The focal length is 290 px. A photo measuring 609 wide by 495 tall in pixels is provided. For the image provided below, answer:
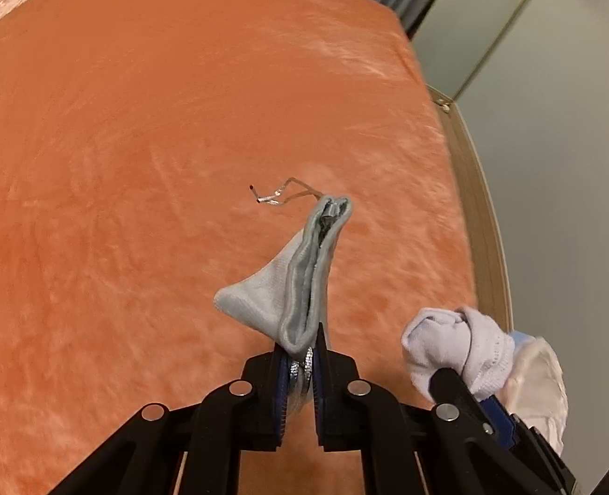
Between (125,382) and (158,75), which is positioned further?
(158,75)

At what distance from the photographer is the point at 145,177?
0.788ft

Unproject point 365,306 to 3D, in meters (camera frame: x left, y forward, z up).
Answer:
(-0.057, 0.259, -0.055)

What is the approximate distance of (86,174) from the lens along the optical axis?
0.720 feet

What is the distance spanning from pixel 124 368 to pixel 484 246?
139.4 centimetres

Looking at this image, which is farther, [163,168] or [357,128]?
[357,128]

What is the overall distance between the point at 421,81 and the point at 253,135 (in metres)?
0.479

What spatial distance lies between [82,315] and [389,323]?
272 millimetres

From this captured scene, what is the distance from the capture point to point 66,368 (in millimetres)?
151

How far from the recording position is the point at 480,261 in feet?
3.629

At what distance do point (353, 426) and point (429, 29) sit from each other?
77.88 inches

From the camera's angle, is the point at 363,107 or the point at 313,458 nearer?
the point at 313,458

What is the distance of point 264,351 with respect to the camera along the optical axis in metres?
0.215

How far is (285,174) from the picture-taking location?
29.3 cm

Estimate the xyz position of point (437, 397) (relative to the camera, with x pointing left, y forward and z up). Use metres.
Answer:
(-0.070, 0.124, -0.077)

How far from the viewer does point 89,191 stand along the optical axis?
0.215m

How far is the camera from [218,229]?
24.5cm

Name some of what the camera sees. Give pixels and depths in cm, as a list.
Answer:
- grey drawstring pouch (299,277): 10.9 cm
- orange bed cover (112,188): 22.5 cm
